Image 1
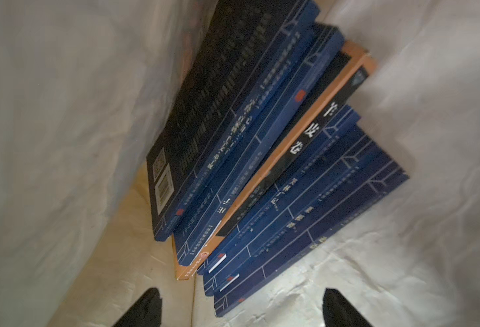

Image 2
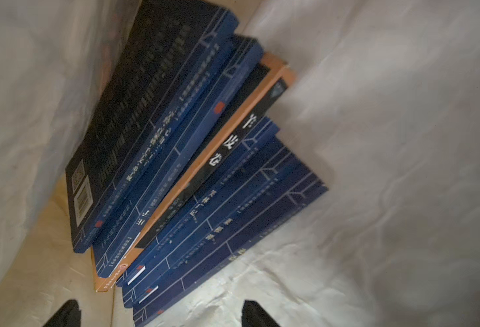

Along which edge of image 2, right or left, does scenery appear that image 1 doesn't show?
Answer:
right
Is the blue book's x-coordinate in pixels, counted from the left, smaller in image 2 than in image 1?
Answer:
yes
